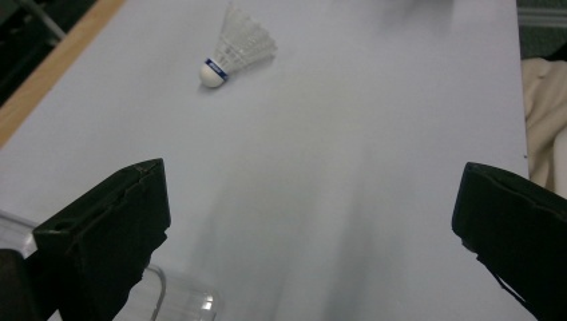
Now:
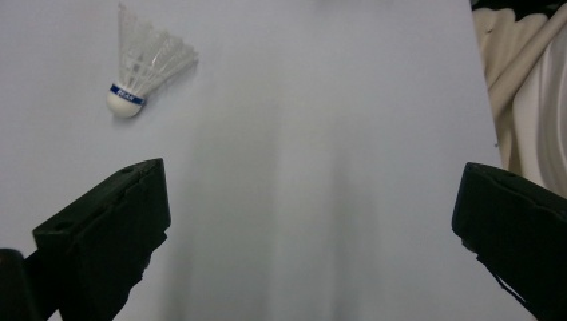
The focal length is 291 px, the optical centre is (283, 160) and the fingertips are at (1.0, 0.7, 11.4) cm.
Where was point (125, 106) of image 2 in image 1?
[212, 76]
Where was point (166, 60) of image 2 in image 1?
[252, 47]
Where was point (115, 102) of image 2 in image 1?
[206, 71]
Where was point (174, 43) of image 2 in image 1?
[262, 34]
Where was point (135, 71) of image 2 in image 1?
[226, 53]
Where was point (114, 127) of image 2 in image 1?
[198, 94]
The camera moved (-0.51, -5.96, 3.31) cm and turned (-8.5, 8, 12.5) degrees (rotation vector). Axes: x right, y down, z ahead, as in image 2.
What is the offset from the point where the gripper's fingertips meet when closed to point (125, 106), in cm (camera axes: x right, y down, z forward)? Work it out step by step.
Match in image 1: (212, 76)
Lens distortion: small
Corrected for the turn = (212, 76) rotated by (8.5, -8, -12.5) degrees = (138, 46)
Parallax in y = 46 − 106 = -60 px
Pixels from centre = 46 − 160 = -114 px
Depth = (focal length × move down − pixels from centre × move ahead) ÷ parallax = (291 × (-5.96) − (-114) × 3.31) ÷ (-60) = (-1734.36 − (-377.34)) ÷ (-60) = -1357.02 ÷ (-60) = 22.6 cm
Right of the camera ≈ -12.4 cm
Down from the camera ≈ -4.3 cm
Offset = (right, down, depth) − fingertips = (-12.4, -4.3, 22.6) − (1.0, 0.7, 11.4) = (-13.4, -5.0, 11.2) cm
Between the fingers? no
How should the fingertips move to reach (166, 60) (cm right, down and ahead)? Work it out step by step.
Match in image 1: (252, 47)
Lens distortion: small
Corrected for the turn = (252, 47) rotated by (8.5, -8, -12.5) degrees = (175, 5)
Parallax in y = 5 − 60 = -55 px
Pixels from centre = 5 − 160 = -155 px
Depth = (focal length × move down − pixels from centre × move ahead) ÷ parallax = (291 × (-5.96) − (-155) × 3.31) ÷ (-55) = (-1734.36 − (-513.05)) ÷ (-55) = -1221.31 ÷ (-55) = 22.2 cm
Right of the camera = (x − centre x) × depth ÷ focal length = (166 − 283) × 22.2 ÷ 291 = -8.9 cm
Down from the camera = (y − centre y) × depth ÷ focal length = (60 − 160) × 22.2 ÷ 291 = -7.6 cm
Offset = (right, down, depth) − fingertips = (-8.9, -7.6, 22.2) − (1.0, 0.7, 11.4) = (-9.9, -8.3, 10.8) cm
Between the fingers? no
